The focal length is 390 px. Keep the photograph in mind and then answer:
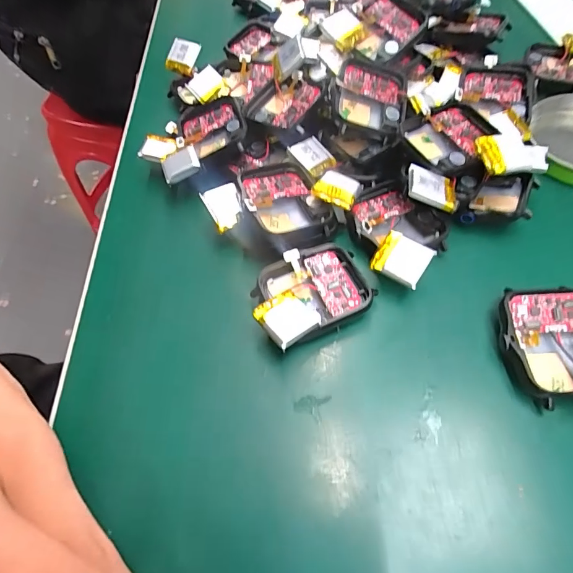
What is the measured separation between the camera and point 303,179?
19.5cm

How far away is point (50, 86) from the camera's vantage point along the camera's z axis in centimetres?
59.9

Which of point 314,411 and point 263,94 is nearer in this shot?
point 314,411

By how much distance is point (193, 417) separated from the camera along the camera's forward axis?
0.503ft

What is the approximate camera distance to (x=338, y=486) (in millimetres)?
134

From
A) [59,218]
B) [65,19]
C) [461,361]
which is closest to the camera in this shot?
[461,361]

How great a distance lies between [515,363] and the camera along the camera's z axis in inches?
5.79

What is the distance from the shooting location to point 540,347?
0.153 metres

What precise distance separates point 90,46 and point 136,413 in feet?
1.788

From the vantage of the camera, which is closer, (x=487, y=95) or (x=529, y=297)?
(x=529, y=297)

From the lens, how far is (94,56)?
51.9cm

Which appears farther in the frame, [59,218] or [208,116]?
[59,218]

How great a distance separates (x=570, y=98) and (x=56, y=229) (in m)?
1.341

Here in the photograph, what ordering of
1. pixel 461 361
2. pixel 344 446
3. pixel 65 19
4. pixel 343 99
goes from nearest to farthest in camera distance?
pixel 344 446 < pixel 461 361 < pixel 343 99 < pixel 65 19

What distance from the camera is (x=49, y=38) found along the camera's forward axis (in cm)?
51.7

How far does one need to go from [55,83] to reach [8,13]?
3.80 inches

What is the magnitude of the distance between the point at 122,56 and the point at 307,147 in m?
0.457

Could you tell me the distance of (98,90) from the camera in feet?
1.862

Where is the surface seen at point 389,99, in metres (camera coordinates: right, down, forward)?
(0.054, -0.097, 0.204)

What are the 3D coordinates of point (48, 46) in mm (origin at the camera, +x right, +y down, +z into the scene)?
(-322, -324, 531)

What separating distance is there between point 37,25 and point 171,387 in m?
0.582

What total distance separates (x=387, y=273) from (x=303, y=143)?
82 mm

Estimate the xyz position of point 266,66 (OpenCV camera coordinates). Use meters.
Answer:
(-0.012, -0.134, 0.239)
